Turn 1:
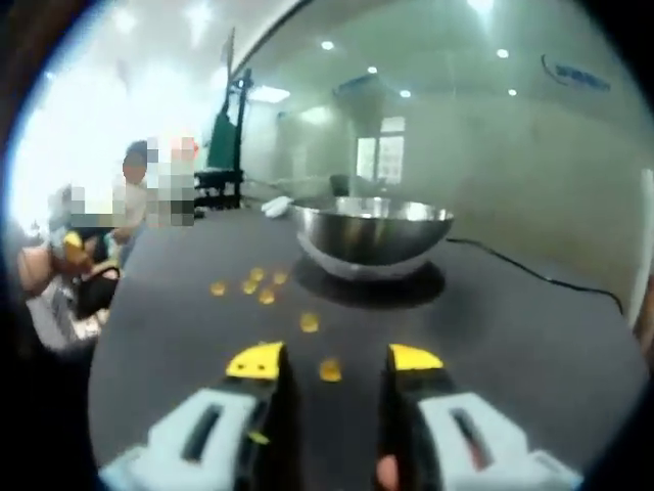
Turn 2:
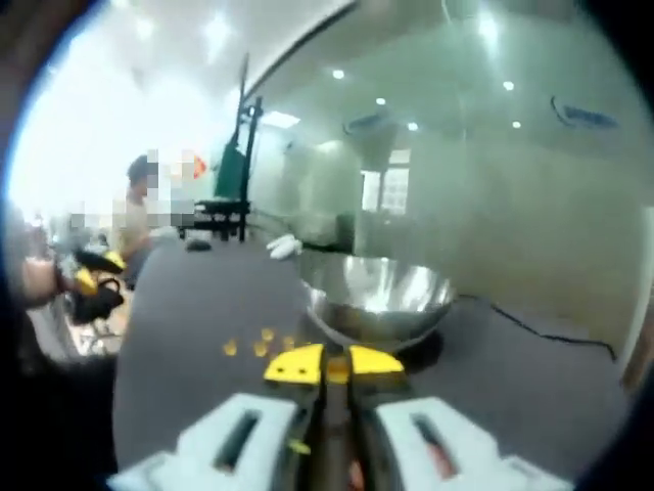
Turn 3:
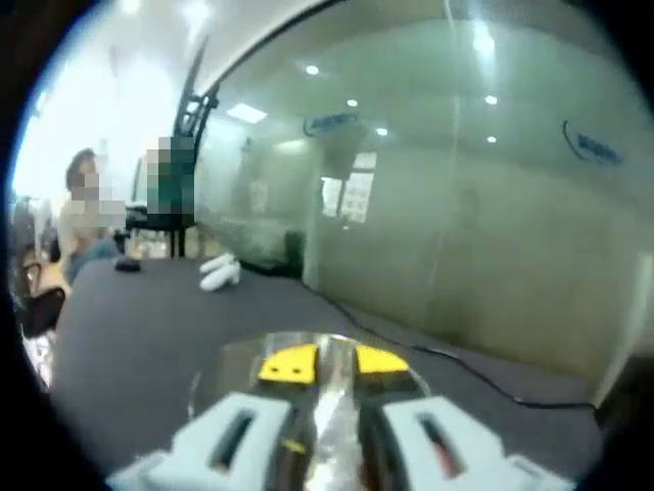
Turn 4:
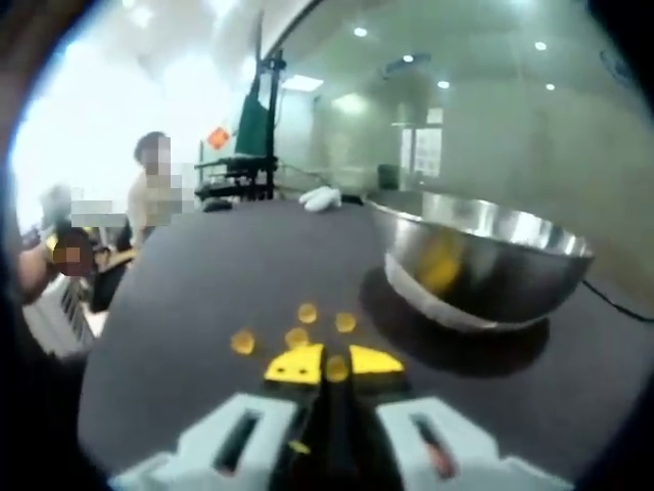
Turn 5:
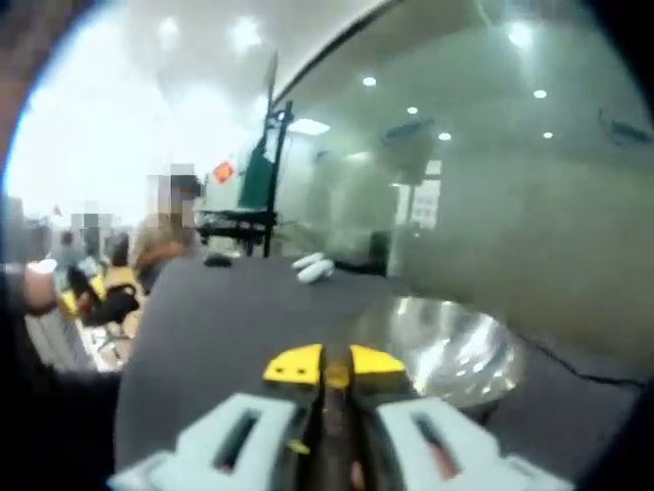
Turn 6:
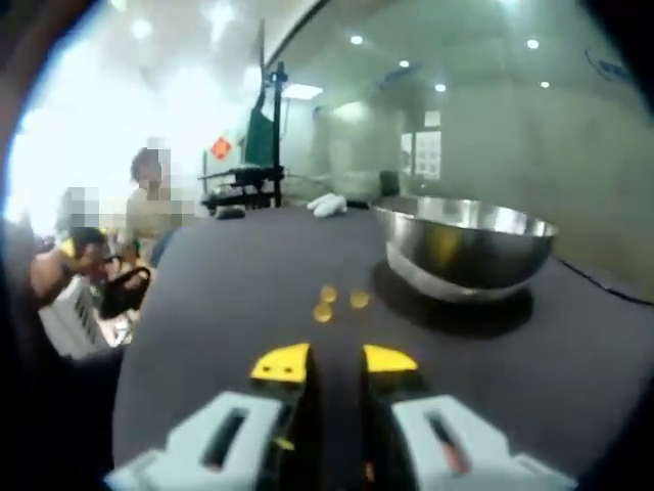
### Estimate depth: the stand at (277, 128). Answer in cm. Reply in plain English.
Close to 85.6 centimeters.

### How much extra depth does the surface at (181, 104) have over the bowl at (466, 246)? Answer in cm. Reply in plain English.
It's 184.2 centimeters deeper.

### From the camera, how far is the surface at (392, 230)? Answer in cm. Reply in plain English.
It's 16.3 centimeters away.

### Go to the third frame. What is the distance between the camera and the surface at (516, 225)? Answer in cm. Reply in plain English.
Roughly 32.9 centimeters from the viewpoint.

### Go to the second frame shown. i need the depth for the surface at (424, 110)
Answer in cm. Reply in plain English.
Estimated at 55.5 centimeters.

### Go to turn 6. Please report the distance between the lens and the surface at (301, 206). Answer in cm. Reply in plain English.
Roughly 82.3 centimeters.

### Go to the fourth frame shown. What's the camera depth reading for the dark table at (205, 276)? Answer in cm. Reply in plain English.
Close to 20.3 centimeters.

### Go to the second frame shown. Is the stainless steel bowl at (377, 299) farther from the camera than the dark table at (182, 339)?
yes

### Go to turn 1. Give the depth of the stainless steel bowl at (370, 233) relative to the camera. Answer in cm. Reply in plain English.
I'd say 17.3 centimeters.

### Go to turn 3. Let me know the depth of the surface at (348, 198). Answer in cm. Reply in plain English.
I'd estimate 59.9 centimeters.

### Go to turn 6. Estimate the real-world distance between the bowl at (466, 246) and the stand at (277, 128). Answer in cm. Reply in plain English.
approx 98.8 centimeters

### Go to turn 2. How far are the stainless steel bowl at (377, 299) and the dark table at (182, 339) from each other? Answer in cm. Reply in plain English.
I'd say 28.4 centimeters.

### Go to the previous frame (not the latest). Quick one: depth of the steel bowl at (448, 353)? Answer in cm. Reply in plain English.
I'd say 21.3 centimeters.

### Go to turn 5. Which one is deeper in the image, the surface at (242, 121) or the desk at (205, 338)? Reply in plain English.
the surface at (242, 121)

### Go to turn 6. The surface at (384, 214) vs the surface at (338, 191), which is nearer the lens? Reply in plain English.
That would be the surface at (384, 214).

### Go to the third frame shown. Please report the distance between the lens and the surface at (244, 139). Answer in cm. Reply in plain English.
It's roughly 101.6 centimeters from the lens.

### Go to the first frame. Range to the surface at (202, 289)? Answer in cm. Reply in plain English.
20.6 centimeters or so.

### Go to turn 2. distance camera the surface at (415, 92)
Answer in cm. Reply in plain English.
Estimated at 55.9 centimeters.

